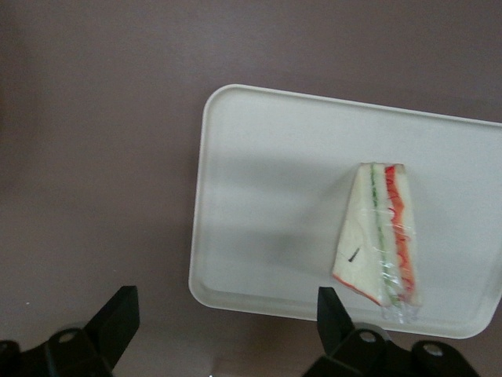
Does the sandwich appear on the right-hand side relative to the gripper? Yes.
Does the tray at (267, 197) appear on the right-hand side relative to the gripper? Yes.
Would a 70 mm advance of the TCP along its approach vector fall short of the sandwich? Yes.
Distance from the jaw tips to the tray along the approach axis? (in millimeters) Around 191 mm to go.
